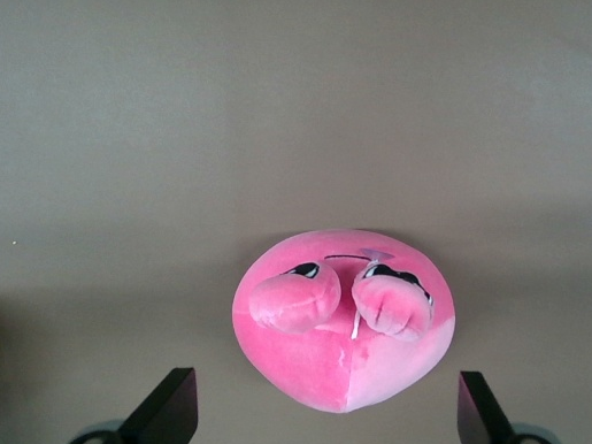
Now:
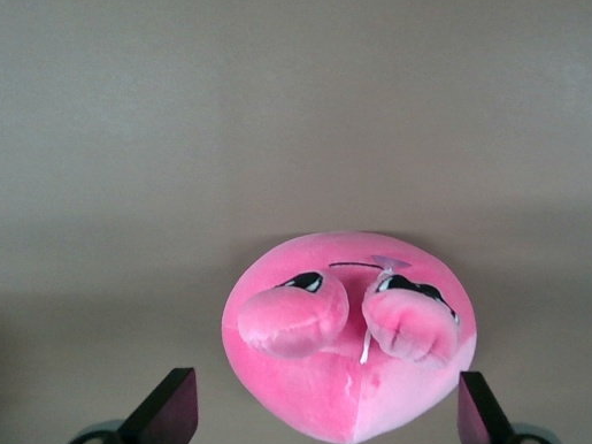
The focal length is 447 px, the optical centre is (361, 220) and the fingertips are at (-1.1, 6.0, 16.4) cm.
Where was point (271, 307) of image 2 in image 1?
[277, 290]
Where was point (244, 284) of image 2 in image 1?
[251, 275]
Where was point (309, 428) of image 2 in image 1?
[309, 398]
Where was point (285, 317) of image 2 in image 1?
[289, 297]
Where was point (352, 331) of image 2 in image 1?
[344, 312]
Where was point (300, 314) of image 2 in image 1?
[300, 295]
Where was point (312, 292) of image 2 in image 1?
[310, 278]
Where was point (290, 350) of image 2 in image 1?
[292, 325]
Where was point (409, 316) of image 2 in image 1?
[390, 297]
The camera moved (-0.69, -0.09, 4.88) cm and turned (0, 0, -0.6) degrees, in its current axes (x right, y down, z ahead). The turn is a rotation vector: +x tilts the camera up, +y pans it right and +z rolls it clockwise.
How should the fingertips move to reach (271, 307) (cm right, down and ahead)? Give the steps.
Same point in image 1: (277, 290)
Lens distortion: small
With the camera's turn undone = (277, 290) rotated by (0, 0, 0.6) degrees = (276, 289)
Disparity in y = 289 - 307 = -18 px
Pixels from centre = 289 - 220 = 69 px
Depth = (focal length * move down - pixels from centre * move ahead) / disparity = (447 * (-0.09) - 69 * 4.88) / (-18) = (-40.23 - 336.72) / (-18) = -376.95 / (-18) = 20.9 cm
Right of the camera = (x - centre x) * depth / focal length = (271 - 361) * 20.9 / 447 = -4.2 cm
Down from the camera = (y - centre y) * depth / focal length = (307 - 220) * 20.9 / 447 = 4.1 cm
From the fingertips = (right, down, depth) - fingertips = (-4.2, 4.1, 20.9) - (-1.1, 6.0, 16.4) = (-3.1, -1.9, 4.5) cm
Between the fingers? no
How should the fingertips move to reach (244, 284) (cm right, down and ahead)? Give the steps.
Same point in image 1: (251, 275)
Lens distortion: small
With the camera's turn undone = (251, 275) rotated by (0, 0, 0.6) degrees = (250, 274)
Disparity in y = 274 - 284 = -10 px
Pixels from centre = 274 - 220 = 54 px
Depth = (focal length * move down - pixels from centre * move ahead) / disparity = (447 * (-0.09) - 54 * 4.88) / (-10) = (-40.23 - 263.52) / (-10) = -303.75 / (-10) = 30.4 cm
Right of the camera = (x - centre x) * depth / focal length = (244 - 361) * 30.4 / 447 = -8.0 cm
Down from the camera = (y - centre y) * depth / focal length = (284 - 220) * 30.4 / 447 = 4.4 cm
From the fingertips = (right, down, depth) - fingertips = (-8.0, 4.4, 30.4) - (-1.1, 6.0, 16.4) = (-6.9, -1.6, 14.0) cm
Between the fingers? no
